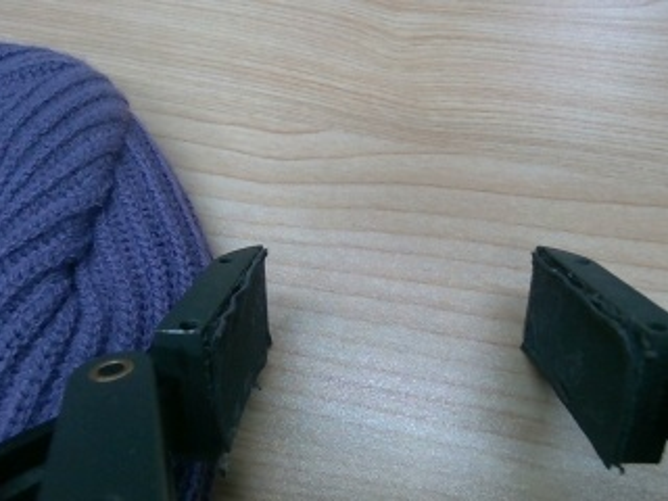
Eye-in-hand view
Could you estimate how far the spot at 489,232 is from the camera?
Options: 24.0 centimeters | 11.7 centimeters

11.7 centimeters

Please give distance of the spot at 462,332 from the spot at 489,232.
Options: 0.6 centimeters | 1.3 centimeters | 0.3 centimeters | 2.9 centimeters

2.9 centimeters

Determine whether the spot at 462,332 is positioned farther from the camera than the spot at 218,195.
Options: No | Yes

No

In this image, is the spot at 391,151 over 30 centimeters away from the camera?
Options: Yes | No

No

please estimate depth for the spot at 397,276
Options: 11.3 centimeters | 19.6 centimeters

11.3 centimeters

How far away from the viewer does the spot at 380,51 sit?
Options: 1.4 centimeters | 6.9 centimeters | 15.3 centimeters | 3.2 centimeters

15.3 centimeters

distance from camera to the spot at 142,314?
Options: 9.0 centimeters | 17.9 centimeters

9.0 centimeters

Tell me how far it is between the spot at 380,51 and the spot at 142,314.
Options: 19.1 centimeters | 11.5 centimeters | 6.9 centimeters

11.5 centimeters

